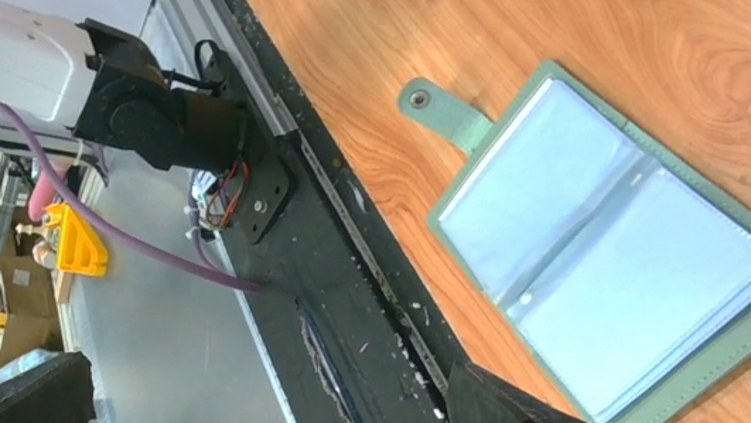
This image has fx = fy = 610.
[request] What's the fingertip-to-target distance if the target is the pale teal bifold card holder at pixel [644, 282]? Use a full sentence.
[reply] Right now, the pale teal bifold card holder at pixel [644, 282] is 18.1 centimetres from the gripper tips.
